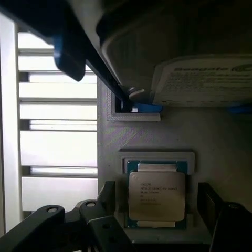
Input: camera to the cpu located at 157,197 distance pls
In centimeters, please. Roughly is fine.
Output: 15 centimeters
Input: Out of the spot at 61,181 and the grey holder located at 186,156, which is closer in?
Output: the grey holder located at 186,156
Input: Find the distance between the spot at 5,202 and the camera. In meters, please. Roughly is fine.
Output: 0.18 meters
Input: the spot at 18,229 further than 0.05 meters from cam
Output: yep
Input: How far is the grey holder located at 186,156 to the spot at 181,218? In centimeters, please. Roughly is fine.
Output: 5 centimeters
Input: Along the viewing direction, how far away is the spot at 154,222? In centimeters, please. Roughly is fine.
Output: 15 centimeters
